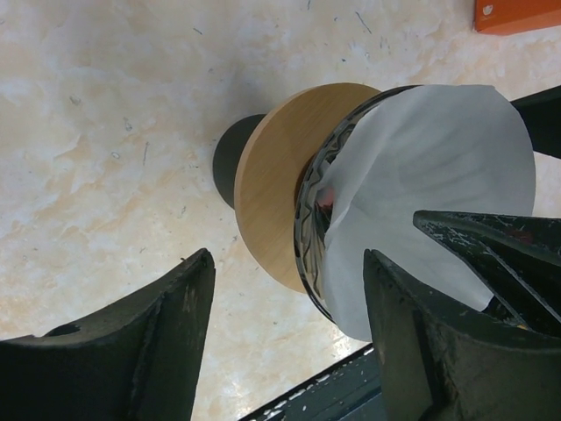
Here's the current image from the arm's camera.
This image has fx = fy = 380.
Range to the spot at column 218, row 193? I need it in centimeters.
around 33.2 centimeters
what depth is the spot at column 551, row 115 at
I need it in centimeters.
around 16.0 centimeters
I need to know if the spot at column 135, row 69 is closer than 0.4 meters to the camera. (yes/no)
yes
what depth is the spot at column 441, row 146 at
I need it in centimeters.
around 15.3 centimeters
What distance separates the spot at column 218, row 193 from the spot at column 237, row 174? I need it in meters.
around 0.143 meters
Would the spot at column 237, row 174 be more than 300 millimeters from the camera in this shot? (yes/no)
no
